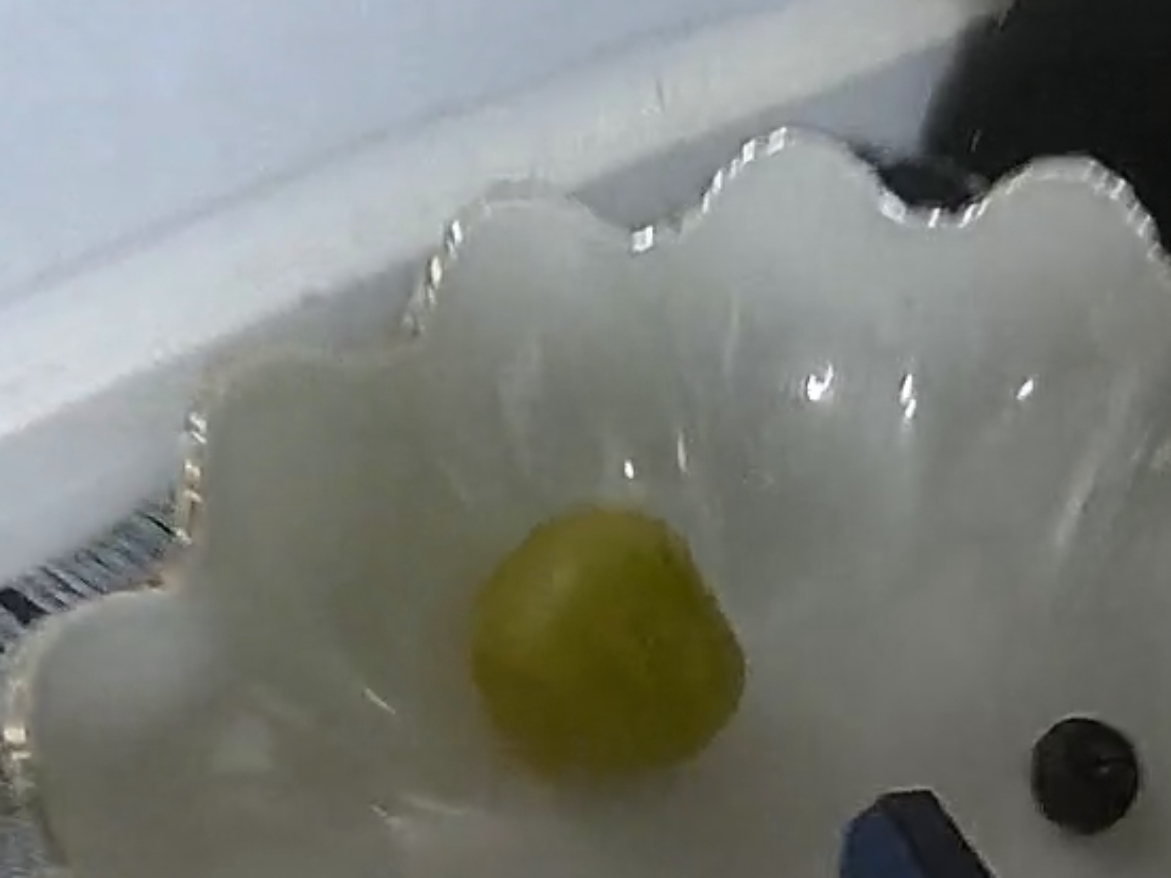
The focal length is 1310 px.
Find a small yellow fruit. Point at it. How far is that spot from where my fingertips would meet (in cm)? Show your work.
Where the fingertips would meet: pixel (402, 798), depth ≈ 13.1 cm
Small yellow fruit: pixel (604, 660), depth ≈ 21.0 cm
Ahead = object depth − fingertip depth = 21.0 − 13.1 = 7.9 cm
Right of the fingertips ≈ 3.3 cm
Down from the fingertips ≈ -0.2 cm
Total distance = √(ahead² + right² + down²) = √(7.9² + 3.3² + (-0.2)²) = 8.6 cm
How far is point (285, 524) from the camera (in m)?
0.224
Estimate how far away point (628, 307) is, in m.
0.252
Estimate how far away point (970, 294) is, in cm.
24.8
